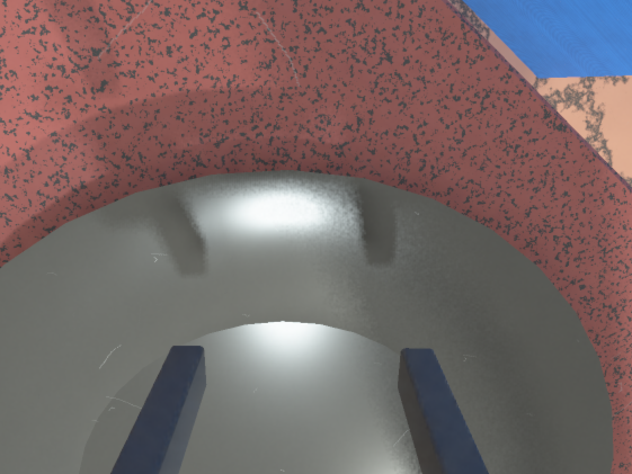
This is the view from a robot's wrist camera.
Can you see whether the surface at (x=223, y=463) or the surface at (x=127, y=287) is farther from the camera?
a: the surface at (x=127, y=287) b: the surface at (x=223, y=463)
b
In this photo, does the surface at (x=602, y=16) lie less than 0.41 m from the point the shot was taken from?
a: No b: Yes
a
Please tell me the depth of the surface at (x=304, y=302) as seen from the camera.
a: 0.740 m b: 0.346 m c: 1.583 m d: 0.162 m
d
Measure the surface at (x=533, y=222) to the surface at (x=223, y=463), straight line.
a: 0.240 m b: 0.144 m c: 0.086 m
b
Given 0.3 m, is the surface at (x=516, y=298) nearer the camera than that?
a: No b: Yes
b
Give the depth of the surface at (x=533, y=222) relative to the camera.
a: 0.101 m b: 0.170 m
b
